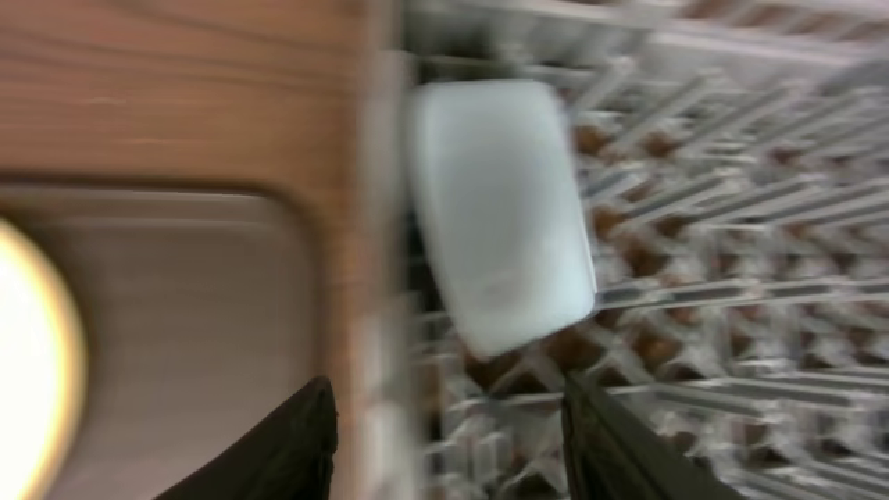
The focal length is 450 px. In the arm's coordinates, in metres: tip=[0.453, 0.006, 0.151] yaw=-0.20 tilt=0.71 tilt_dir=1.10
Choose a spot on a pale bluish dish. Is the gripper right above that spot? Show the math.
Pale bluish dish: at (502, 209)
Going straight down, the gripper lands at: (379, 384)
Error right in the picture ≈ 0.035 m
Error up in the picture ≈ 0.066 m
Picture right, in the arm's axes = (cos(yaw), sin(yaw)) = (cos(-0.20), sin(-0.20)) = (0.980, -0.199)
Picture up, in the arm's axes = (-sin(yaw), cos(yaw)) = (0.199, 0.980)
Move = error right × picture right + error up × picture up = 0.035 × (0.980, -0.199) + 0.066 × (0.199, 0.980) = (0.047, 0.058) m
Target = tip + move = (0.453, 0.006) + (0.047, 0.058) = (0.500, 0.064) m
Length of the move = √(0.047² + 0.058²) = 0.075 m
Lined up (within 0.02 m)? 0.075 ≥ 0.02, so no
